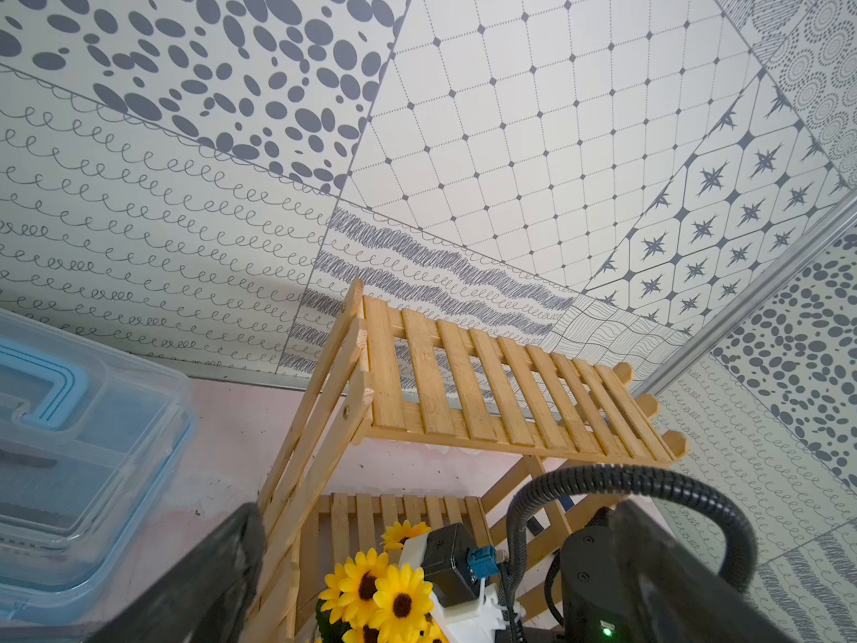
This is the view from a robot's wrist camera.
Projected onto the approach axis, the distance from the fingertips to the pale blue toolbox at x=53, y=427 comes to 127mm.
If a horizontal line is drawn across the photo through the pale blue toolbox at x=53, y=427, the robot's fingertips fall below it.
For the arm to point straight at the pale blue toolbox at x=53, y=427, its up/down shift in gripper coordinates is 87mm down.
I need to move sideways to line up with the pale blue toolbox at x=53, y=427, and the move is 262mm to the left.
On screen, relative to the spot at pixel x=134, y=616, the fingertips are higher.
